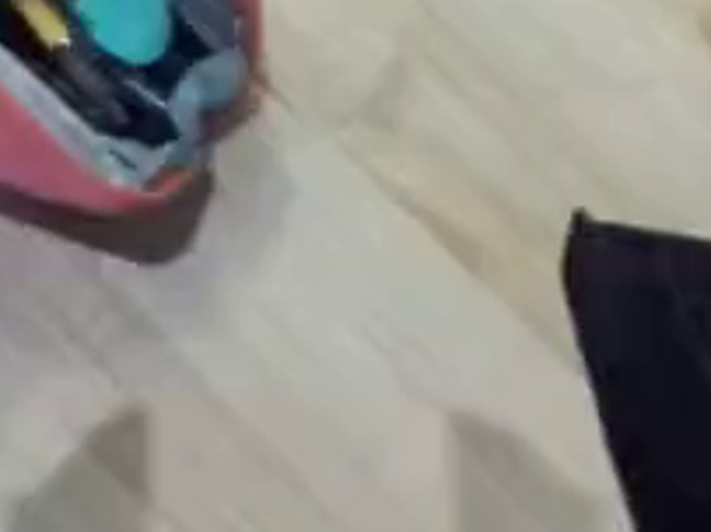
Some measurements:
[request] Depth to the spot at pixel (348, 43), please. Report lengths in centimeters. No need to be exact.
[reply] 47
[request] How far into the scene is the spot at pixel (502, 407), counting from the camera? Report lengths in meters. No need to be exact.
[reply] 0.45
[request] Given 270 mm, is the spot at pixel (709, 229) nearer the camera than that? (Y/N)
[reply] N.
